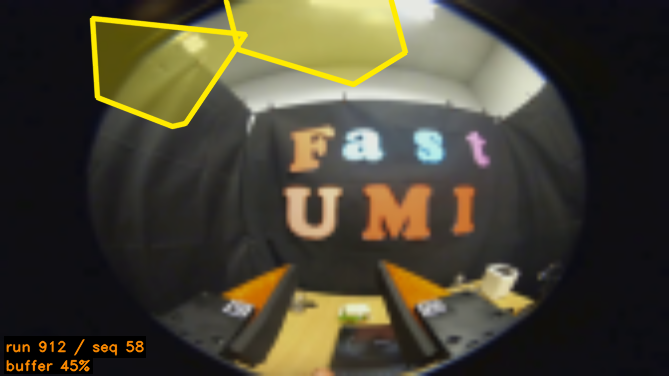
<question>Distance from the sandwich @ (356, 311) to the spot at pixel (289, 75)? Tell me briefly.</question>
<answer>Approximately 248.6 centimetres.</answer>
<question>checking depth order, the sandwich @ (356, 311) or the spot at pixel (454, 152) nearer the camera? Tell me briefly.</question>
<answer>That's the sandwich @ (356, 311).</answer>
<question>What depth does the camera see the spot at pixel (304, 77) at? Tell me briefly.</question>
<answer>Depth: 152.3 centimetres.</answer>
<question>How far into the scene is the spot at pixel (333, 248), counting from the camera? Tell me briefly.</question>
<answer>78.5 centimetres from the camera.</answer>
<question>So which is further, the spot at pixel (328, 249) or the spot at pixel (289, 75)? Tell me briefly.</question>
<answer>The spot at pixel (289, 75) is more distant.</answer>
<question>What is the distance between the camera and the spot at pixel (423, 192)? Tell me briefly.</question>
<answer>Its depth is about 72.4 centimetres.</answer>
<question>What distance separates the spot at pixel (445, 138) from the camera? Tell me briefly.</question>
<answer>About 73.4 centimetres.</answer>
